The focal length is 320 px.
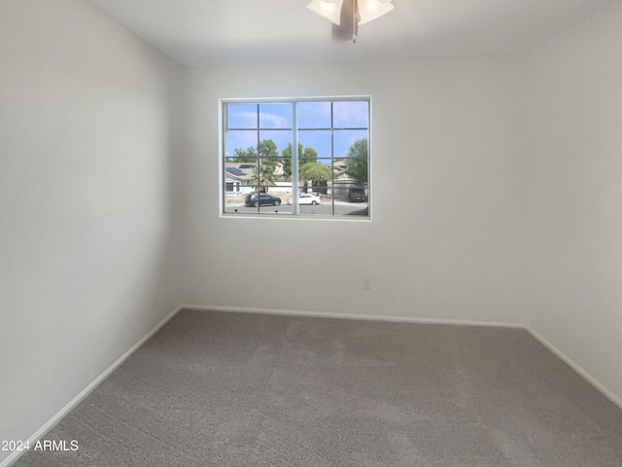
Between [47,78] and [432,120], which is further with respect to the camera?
[432,120]

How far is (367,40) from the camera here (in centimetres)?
241

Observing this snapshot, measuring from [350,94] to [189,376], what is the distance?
2.58 metres

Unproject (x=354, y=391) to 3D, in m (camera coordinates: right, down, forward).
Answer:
(0.27, 0.98, 2.00)

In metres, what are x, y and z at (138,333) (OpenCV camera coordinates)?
(-1.35, 0.78, 2.53)

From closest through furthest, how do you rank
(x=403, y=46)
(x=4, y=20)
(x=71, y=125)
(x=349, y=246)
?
(x=4, y=20)
(x=71, y=125)
(x=403, y=46)
(x=349, y=246)

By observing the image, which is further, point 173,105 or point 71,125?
point 173,105

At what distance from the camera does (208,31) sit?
2.29 meters

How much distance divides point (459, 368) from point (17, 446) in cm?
252

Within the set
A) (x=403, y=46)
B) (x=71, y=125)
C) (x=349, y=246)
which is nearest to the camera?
(x=71, y=125)

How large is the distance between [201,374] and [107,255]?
1008 mm

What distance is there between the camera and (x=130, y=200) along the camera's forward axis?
2.39 m

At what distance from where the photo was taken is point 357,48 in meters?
2.55

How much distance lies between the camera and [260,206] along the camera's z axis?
3227mm

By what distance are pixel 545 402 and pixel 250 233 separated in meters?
2.50

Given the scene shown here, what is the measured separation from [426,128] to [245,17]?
167 cm

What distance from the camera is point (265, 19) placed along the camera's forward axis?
211 cm

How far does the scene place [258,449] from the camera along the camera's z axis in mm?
1560

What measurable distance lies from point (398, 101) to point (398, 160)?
0.50 m

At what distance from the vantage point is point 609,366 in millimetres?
1965

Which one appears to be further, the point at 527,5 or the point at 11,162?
the point at 527,5

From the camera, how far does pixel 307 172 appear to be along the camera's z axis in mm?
3139

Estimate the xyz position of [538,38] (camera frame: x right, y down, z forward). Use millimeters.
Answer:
(1673, -1430, 2371)
